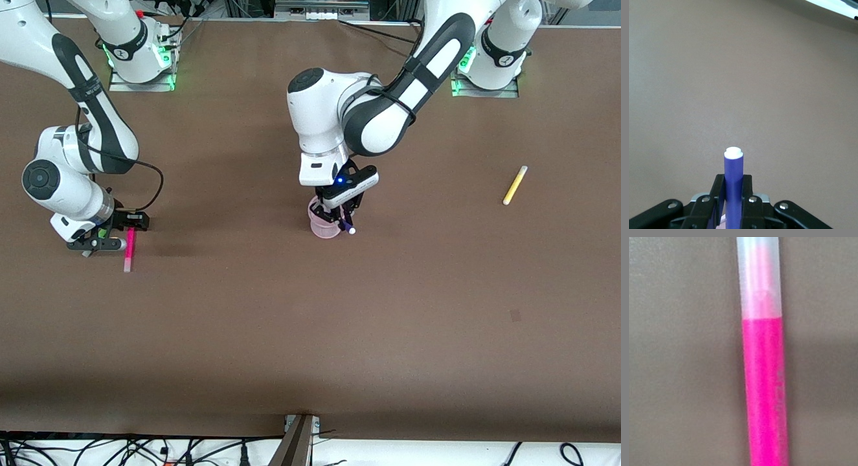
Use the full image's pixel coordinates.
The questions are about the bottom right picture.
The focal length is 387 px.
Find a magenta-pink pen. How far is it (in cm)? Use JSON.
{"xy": [767, 409], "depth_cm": 14.8}
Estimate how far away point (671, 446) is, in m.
0.165
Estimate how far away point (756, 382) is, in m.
0.147
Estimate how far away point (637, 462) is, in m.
0.167
